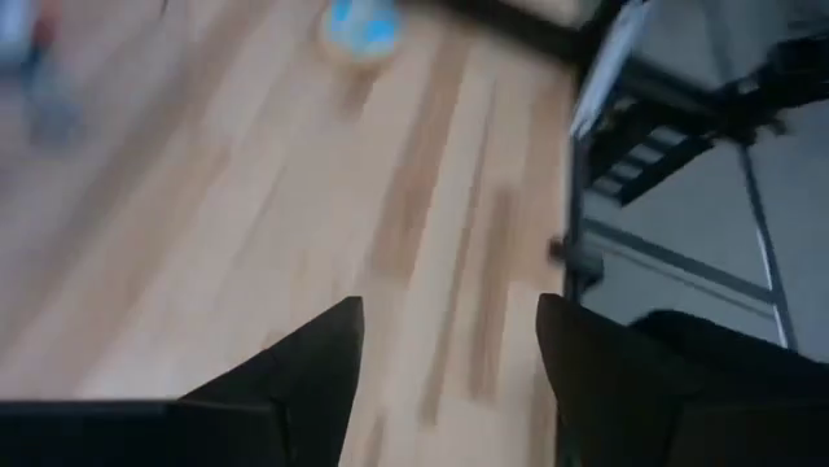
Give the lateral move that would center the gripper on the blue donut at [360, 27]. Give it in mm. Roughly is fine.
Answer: left: 71
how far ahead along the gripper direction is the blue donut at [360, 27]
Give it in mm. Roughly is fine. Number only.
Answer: 390
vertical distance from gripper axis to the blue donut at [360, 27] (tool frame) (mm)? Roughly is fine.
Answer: up: 113
